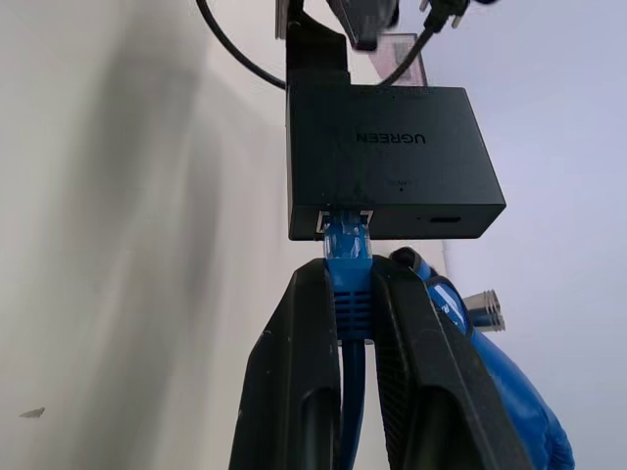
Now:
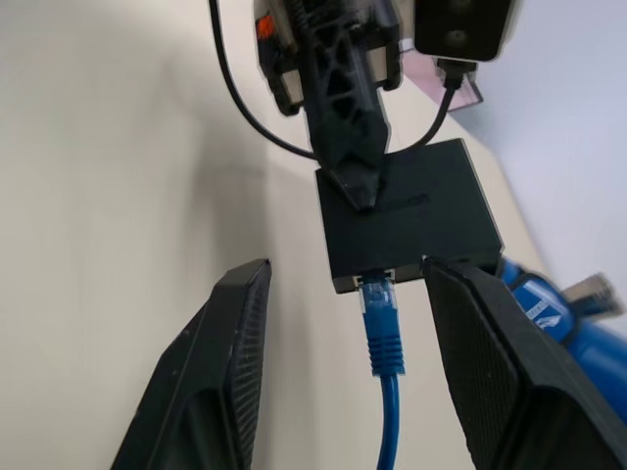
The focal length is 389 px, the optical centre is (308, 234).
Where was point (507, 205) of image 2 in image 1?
hidden
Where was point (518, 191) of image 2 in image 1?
hidden
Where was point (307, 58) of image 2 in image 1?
out of view
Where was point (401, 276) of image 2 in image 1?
moved
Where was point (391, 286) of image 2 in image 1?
moved
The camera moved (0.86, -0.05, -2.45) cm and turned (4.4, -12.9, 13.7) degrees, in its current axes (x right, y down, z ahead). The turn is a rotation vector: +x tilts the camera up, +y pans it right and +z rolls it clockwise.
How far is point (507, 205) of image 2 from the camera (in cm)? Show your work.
Match in image 1: hidden, so can't triangulate
Estimated depth ≈ 77.6 cm
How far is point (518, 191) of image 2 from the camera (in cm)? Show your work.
Match in image 1: hidden, so can't triangulate
Estimated depth ≈ 81.3 cm
